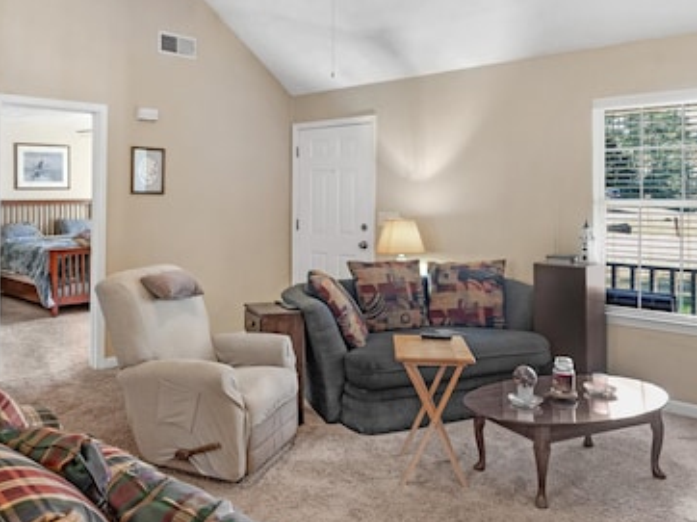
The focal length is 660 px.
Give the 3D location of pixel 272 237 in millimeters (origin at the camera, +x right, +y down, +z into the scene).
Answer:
(-762, -238, 6443)

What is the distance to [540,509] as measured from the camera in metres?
3.06

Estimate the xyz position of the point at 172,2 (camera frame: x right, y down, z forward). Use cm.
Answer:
(-150, -220, 530)

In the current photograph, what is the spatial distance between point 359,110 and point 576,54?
1954 mm

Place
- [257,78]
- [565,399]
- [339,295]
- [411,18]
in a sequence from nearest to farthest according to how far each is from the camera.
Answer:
1. [565,399]
2. [339,295]
3. [411,18]
4. [257,78]

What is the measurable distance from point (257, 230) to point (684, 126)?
3.58 metres

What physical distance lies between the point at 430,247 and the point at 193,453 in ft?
9.76

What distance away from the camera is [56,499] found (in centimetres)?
97

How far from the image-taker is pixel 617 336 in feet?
15.5

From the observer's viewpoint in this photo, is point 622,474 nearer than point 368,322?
Yes

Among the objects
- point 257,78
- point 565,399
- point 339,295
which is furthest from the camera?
point 257,78

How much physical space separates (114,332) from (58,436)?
2.23 meters

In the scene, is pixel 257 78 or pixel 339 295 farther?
pixel 257 78

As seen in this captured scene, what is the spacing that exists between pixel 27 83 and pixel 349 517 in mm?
3606

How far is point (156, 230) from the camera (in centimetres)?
538

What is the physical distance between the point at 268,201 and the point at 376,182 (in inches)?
44.8

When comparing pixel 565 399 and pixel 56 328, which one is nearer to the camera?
pixel 565 399

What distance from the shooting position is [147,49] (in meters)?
5.17

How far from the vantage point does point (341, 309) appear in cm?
407

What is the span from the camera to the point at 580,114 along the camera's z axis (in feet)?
15.4

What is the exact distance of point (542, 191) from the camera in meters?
4.91

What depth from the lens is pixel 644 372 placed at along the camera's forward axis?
464 cm

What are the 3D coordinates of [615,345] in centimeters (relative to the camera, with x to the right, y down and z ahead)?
(175, 54, 474)
